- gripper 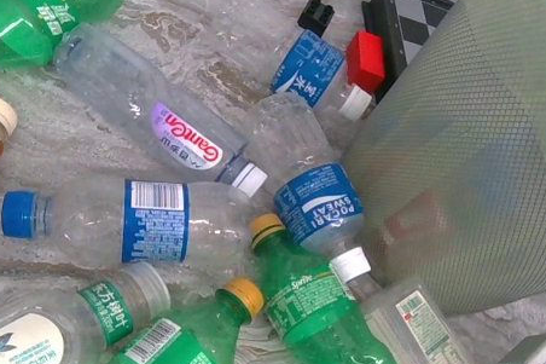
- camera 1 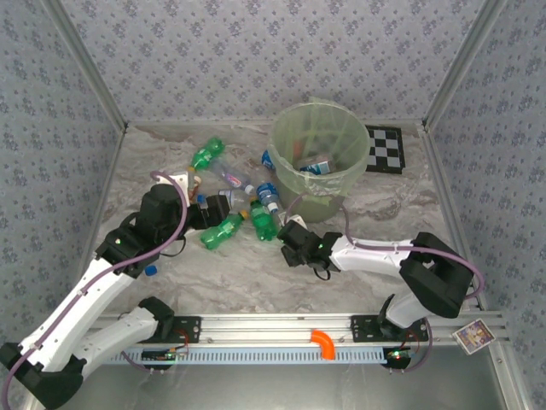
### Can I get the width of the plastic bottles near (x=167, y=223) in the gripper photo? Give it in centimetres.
5.4

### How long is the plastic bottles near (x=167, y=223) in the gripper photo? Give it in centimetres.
15.5

